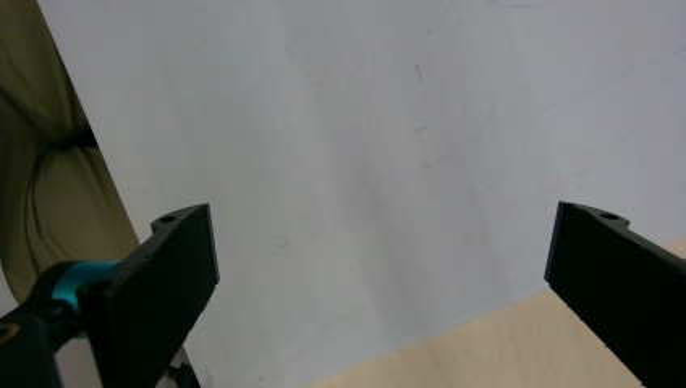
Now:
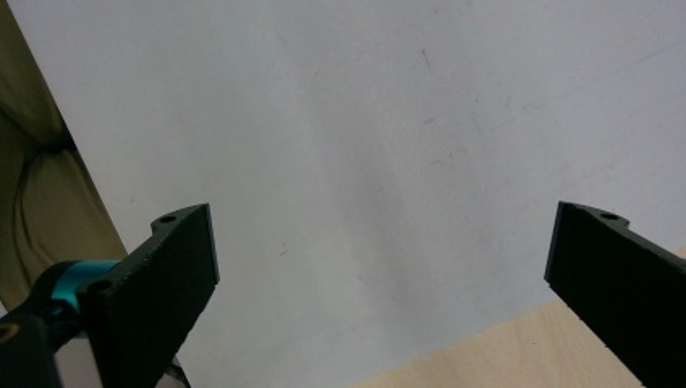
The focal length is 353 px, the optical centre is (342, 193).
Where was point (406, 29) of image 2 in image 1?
[402, 46]
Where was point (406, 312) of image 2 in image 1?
[396, 304]
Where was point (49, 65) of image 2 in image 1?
[75, 68]
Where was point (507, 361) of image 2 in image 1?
[487, 352]
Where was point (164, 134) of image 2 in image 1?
[178, 134]
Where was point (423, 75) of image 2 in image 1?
[416, 87]
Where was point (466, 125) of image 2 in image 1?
[454, 134]
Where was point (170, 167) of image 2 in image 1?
[182, 164]
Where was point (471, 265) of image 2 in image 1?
[456, 262]
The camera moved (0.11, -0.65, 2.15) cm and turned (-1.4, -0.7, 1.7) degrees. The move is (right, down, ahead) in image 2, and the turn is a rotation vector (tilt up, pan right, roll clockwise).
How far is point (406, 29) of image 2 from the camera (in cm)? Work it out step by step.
In image 1: (402, 46)
Lens distortion: small
Without the rotation = (402, 46) rotated by (1.4, 0.7, -1.7) degrees = (403, 34)
Parallax in y = 34 − 29 = 5 px, too small to triangulate
Depth by eye ≈ 22.5 cm
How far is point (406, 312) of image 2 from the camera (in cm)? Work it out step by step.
In image 1: (396, 304)
Lens distortion: small
Without the rotation = (396, 304) rotated by (1.4, 0.7, -1.7) degrees = (403, 293)
Parallax in y = 293 − 312 = -19 px
Pixels from centre = 293 − 193 = 100 px
Depth = (focal length × move down − pixels from centre × move ahead) / parallax = (353 × (-0.65) − 100 × 2.15) / (-19) = (-229.45 − 215) / (-19) = -444.45 / (-19) = 23.4 cm
